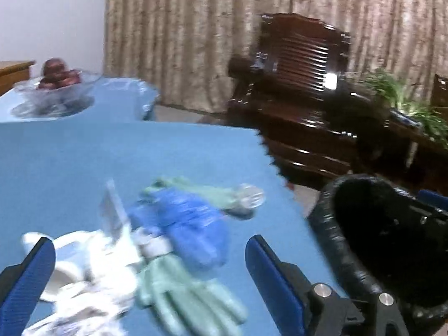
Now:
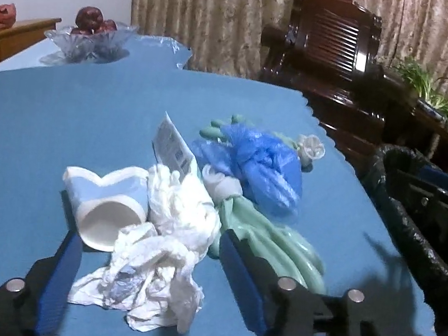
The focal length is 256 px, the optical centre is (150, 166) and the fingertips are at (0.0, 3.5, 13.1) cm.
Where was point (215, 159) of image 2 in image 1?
[146, 222]
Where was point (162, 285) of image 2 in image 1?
[94, 330]
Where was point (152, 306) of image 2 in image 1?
out of view
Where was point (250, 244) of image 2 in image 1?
[171, 297]
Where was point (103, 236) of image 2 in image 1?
[52, 290]
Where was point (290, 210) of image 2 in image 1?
[211, 266]
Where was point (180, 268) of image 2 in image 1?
[106, 318]
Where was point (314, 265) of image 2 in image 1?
[231, 314]
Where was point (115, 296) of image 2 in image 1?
out of view
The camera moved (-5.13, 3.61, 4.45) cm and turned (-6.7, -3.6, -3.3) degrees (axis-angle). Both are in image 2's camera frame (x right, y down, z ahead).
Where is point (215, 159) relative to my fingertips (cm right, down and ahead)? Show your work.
Match in image 1: (146, 222)
Lens distortion: small
With the camera's turn undone = (146, 222) rotated by (6.7, 3.6, 3.3) degrees = (160, 191)
Disparity in x = 160 - 215 = -55 px
Pixels from centre = 160 - 150 = 10 px
Depth = (focal length * move right - pixels from centre * move ahead) / disparity = (256 * (-5.13) - 10 * 4.45) / (-55) = (-1313.28 - 44.5) / (-55) = -1357.78 / (-55) = 24.7 cm
Right of the camera ≈ 6.5 cm
Down from the camera ≈ -0.7 cm
Offset = (right, down, depth) - fingertips = (6.5, -0.7, 24.7) - (0.0, 3.5, 13.1) = (6.5, -4.2, 11.6) cm
Between the fingers? no
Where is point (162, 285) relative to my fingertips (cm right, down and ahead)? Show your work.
Match in image 1: (94, 330)
Lens distortion: too large to triangulate
Estimated depth ≈ 14.7 cm
Right of the camera ≈ 0.8 cm
Down from the camera ≈ 7.4 cm
Offset = (right, down, depth) - fingertips = (0.8, 7.4, 14.7) - (0.0, 3.5, 13.1) = (0.8, 3.9, 1.6) cm
Between the fingers? no
